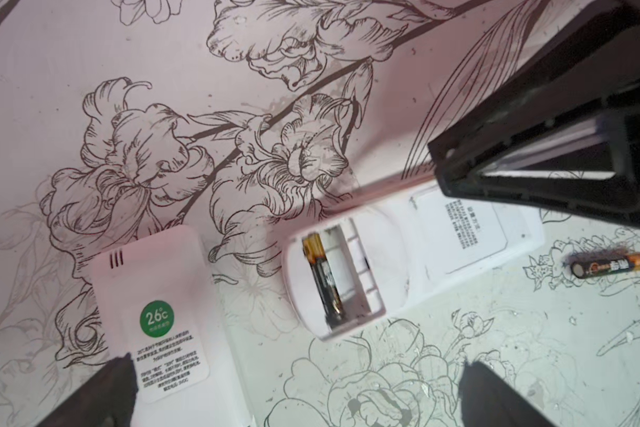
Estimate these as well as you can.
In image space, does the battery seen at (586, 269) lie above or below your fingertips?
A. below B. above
B
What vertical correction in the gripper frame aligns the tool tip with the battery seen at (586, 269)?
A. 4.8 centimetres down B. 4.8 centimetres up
A
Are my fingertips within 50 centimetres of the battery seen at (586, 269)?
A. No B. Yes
B
